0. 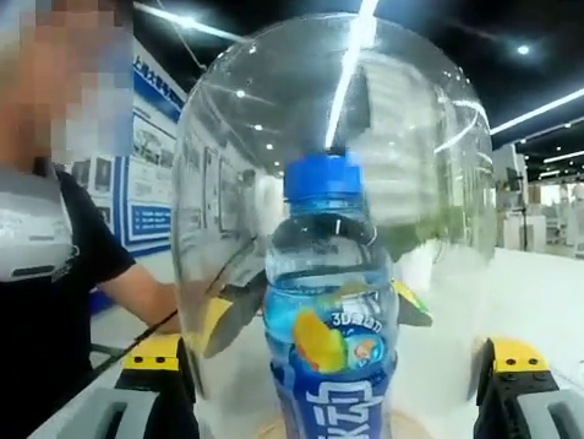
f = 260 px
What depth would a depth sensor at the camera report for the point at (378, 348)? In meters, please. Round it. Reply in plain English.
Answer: It's 0.1m away.
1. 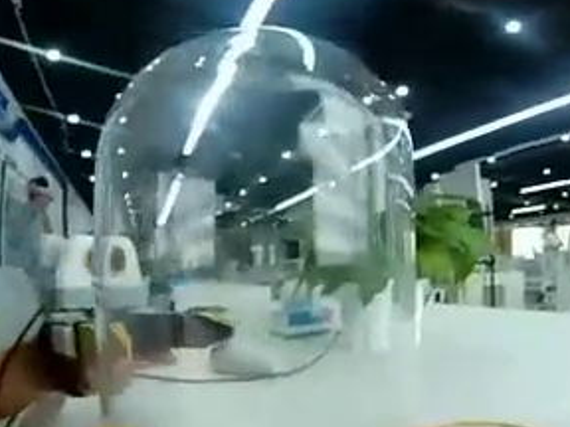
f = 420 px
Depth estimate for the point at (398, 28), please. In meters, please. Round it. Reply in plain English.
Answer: About 3.1m.
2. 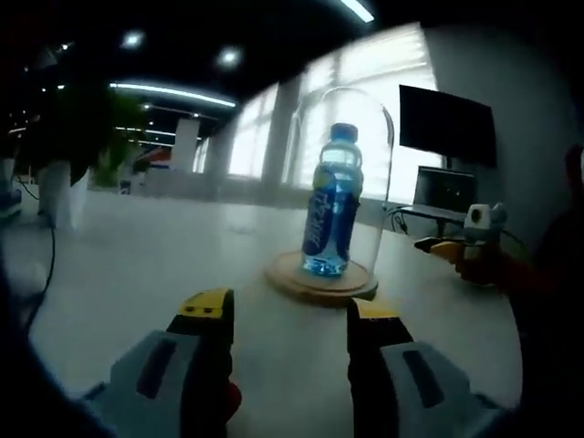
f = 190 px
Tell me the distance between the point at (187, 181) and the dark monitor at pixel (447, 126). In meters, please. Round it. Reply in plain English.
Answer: It comes to 1.5m.
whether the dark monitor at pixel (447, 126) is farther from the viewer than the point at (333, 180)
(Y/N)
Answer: Y.
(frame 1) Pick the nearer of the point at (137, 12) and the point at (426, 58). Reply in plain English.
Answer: Looks like the point at (137, 12).
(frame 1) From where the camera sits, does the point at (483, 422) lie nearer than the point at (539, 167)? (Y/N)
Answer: Y.
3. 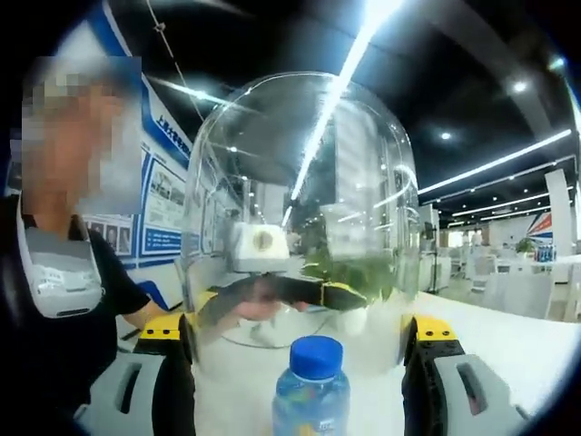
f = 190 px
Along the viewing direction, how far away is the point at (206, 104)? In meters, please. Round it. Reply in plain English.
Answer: That's 2.1m.
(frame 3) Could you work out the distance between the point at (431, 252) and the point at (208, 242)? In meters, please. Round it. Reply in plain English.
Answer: Roughly 4.4m.
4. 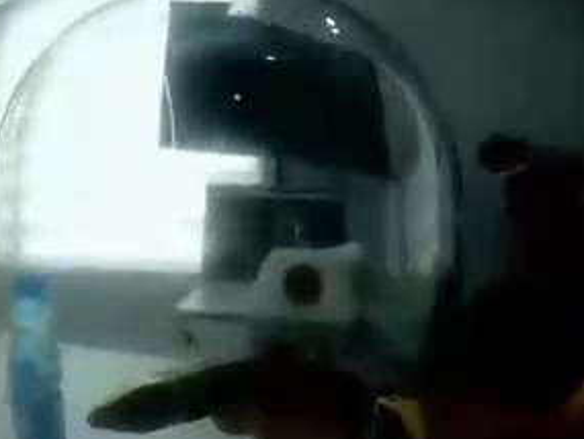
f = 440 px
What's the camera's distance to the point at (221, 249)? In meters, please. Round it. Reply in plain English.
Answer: Approximately 1.1m.
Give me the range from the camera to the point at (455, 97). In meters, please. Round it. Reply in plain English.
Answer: 1.3m or so.
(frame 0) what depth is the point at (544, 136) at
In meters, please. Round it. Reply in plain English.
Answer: I'd estimate 2.8m.
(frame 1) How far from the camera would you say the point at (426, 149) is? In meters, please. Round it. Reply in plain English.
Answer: Close to 5.0m.
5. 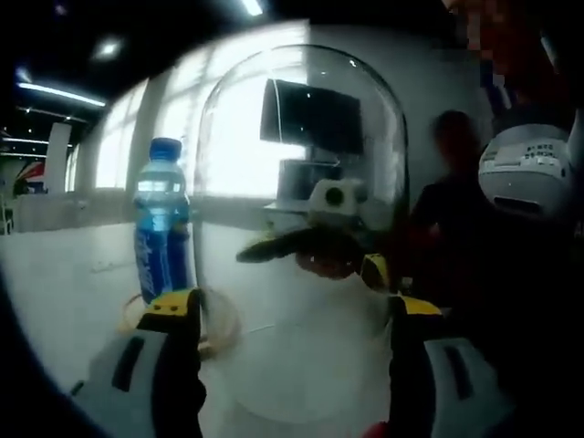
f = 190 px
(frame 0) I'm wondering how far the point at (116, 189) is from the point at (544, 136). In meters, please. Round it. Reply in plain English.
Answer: Looks like 6.1m.
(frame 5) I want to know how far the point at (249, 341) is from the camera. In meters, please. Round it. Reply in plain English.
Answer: 0.2m.
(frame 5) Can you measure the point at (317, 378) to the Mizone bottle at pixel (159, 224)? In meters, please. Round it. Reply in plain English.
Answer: They're about 0.2m apart.
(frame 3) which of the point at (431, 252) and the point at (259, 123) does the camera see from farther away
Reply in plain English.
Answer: I think the point at (431, 252).
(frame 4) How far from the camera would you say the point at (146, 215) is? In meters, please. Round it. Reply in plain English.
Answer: It's about 1.4m away.
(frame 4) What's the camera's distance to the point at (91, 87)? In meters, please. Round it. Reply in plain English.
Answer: 1.5m or so.
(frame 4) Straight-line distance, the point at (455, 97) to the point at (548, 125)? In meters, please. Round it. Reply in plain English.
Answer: The distance is about 0.3m.
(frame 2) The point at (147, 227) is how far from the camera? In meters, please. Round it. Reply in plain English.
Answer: 0.4m from the camera.
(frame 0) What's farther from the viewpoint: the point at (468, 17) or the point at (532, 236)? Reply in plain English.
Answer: The point at (532, 236), by depth.
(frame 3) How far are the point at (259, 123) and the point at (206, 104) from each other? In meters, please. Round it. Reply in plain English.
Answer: I'd say 2.9m.
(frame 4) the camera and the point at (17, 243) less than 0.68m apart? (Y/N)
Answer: N.
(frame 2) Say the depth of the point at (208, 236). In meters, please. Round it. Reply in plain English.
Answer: About 0.4m from the camera.
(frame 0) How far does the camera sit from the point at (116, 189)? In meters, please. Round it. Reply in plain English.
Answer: The camera is 1.7m from the point at (116, 189).
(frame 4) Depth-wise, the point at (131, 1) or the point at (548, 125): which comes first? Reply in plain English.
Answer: That's the point at (548, 125).
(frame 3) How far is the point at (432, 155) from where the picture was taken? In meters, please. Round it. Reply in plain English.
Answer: Its depth is about 2.7m.
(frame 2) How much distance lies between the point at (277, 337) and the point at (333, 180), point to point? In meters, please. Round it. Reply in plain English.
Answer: 0.2m or so.
